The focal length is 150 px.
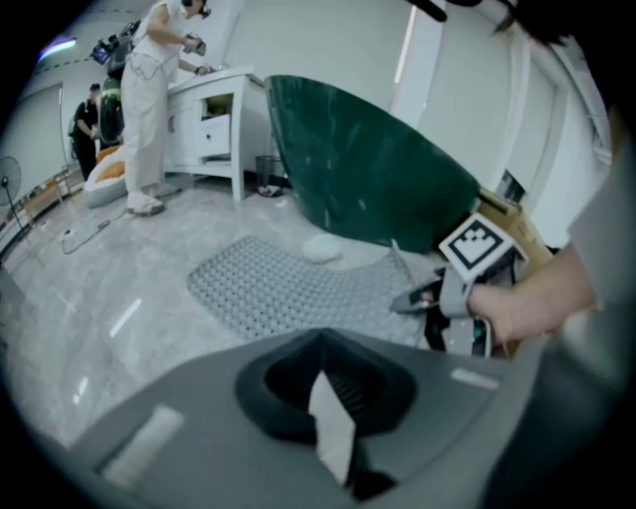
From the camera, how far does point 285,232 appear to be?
0.712 metres

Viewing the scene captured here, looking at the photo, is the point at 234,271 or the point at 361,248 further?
the point at 361,248

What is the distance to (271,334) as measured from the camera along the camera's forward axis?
1.118 ft

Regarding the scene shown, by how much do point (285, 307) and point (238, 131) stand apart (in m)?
0.936

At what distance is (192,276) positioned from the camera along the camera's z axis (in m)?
0.401

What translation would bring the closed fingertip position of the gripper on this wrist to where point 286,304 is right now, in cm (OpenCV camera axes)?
(-10.9, 9.0, 30.5)

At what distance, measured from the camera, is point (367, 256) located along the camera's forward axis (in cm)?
69.5

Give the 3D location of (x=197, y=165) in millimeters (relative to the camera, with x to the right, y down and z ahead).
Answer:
(-853, -617, 761)

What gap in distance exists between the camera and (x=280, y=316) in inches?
15.09

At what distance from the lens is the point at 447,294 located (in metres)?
0.128

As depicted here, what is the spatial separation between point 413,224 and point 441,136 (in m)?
0.416

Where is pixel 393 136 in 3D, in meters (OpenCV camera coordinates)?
(0.248, -0.414, 0.412)

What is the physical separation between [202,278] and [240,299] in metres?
0.162

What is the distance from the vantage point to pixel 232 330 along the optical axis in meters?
0.322

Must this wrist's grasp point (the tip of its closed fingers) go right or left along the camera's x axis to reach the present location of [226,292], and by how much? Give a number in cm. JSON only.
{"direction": "left", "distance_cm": 29.2}

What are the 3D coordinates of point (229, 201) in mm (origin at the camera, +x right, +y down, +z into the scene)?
(-609, -355, 864)

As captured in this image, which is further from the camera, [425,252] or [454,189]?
[425,252]

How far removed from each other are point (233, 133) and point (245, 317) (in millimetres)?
941

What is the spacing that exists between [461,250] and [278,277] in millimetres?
468

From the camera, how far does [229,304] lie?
370 millimetres

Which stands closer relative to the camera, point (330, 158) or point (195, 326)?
point (195, 326)

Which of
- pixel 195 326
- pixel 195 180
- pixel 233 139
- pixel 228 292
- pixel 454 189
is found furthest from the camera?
pixel 195 180

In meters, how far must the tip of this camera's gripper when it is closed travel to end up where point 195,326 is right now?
0.410

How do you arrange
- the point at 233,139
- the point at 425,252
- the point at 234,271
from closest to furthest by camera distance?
the point at 234,271
the point at 233,139
the point at 425,252

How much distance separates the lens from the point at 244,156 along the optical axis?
0.817 m

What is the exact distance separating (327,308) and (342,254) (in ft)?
0.974

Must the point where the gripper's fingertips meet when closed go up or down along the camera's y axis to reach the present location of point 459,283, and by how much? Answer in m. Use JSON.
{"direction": "up", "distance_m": 0.024}
